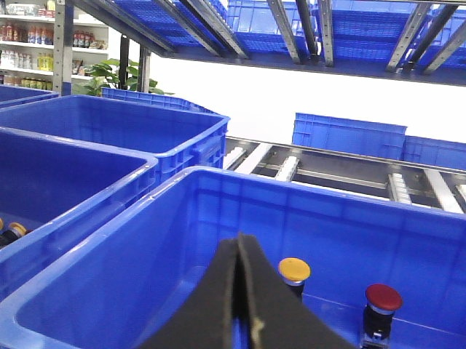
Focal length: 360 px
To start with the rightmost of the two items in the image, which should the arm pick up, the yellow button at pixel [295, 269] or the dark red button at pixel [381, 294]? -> the dark red button
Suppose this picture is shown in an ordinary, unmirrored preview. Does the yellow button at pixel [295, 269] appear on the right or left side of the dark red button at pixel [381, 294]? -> left
